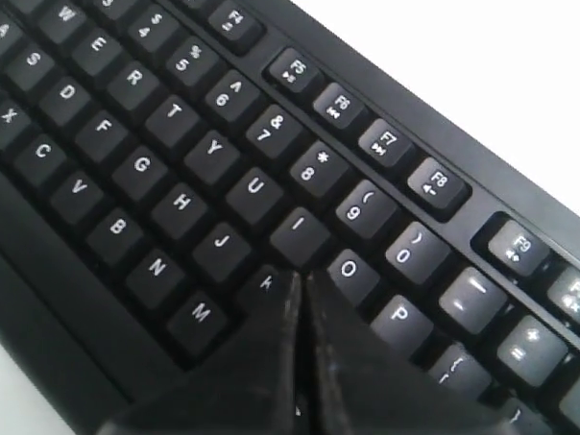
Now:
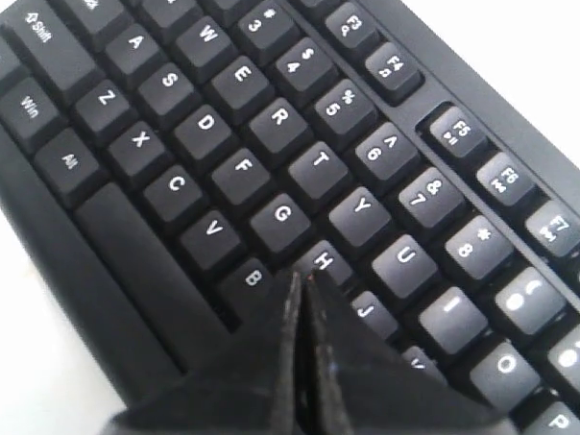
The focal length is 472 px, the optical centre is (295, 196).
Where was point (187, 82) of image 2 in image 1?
[48, 57]
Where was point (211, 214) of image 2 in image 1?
[77, 173]
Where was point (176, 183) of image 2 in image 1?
[43, 150]
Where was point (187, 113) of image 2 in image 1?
[52, 86]
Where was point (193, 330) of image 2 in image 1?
[67, 282]
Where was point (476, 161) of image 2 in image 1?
[313, 94]
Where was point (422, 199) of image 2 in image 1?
[267, 133]
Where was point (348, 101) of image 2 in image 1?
[195, 55]
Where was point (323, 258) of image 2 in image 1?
[181, 199]
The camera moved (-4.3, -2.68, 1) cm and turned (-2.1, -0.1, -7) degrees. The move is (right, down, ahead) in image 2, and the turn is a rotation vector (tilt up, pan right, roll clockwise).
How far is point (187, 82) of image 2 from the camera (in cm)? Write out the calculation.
In image 1: (48, 57)
Lens distortion: small
Without the rotation = (48, 57) rotated by (2.1, 0.1, 7) degrees = (66, 9)
Shift in x = 66 - 187 = -121 px
Pixels from centre = 66 - 295 = -229 px
Depth = (focal length * move right - pixels from centre * move ahead) / shift = (472 * (-4.3) - (-229) * 1) / (-121) = (-2029.6 - (-229)) / (-121) = -1800.6 / (-121) = 14.9 cm
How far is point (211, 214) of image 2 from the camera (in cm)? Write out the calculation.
In image 1: (77, 173)
Lens distortion: small
Without the rotation = (77, 173) rotated by (2.1, 0.1, 7) degrees = (83, 129)
Shift in x = 83 - 211 = -128 px
Pixels from centre = 83 - 295 = -212 px
Depth = (focal length * move right - pixels from centre * move ahead) / shift = (472 * (-4.3) - (-212) * 1) / (-128) = (-2029.6 - (-212)) / (-128) = -1817.6 / (-128) = 14.2 cm
